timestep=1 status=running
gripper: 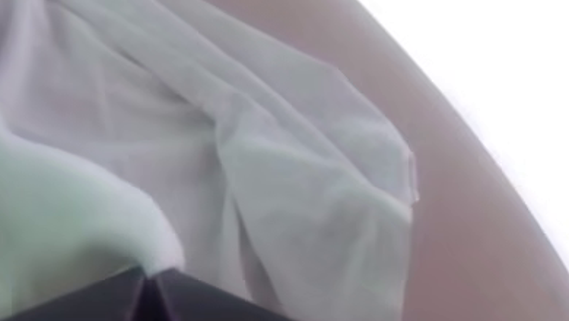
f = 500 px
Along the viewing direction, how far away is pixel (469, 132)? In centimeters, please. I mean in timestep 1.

51.1cm

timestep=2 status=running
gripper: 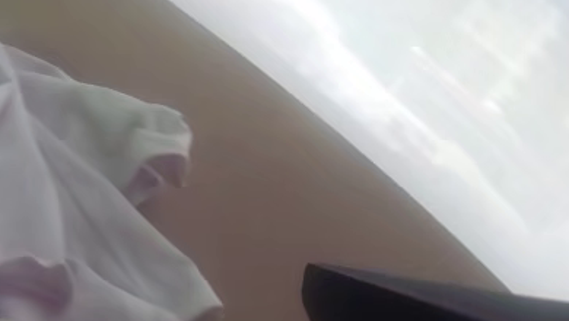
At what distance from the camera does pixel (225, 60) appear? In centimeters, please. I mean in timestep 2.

46.3cm

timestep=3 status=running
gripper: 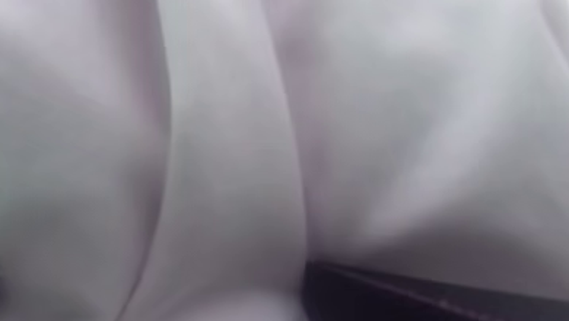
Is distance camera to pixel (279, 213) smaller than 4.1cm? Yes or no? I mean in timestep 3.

no

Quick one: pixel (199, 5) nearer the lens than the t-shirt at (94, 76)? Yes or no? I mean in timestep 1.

no

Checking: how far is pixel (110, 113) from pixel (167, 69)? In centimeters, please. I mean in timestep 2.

11.6cm

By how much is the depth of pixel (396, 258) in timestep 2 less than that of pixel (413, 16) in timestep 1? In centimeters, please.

38.4cm

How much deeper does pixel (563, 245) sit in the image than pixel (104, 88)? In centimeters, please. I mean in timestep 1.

29.2cm

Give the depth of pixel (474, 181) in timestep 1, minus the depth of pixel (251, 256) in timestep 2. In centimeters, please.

11.4cm

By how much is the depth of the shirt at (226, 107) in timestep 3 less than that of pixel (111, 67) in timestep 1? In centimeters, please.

32.1cm

